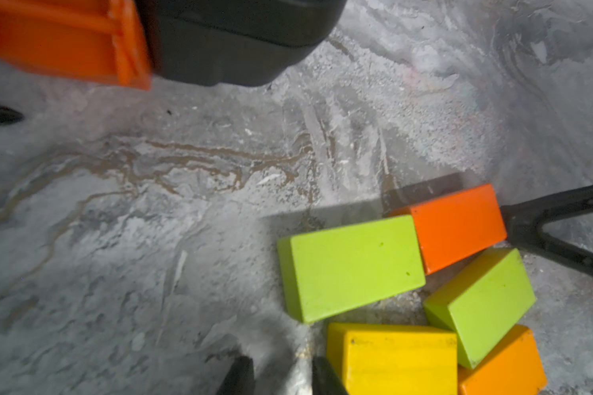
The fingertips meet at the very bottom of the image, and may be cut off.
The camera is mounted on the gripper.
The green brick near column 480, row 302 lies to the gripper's right.
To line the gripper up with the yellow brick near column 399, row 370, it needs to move 4.4 centimeters right.
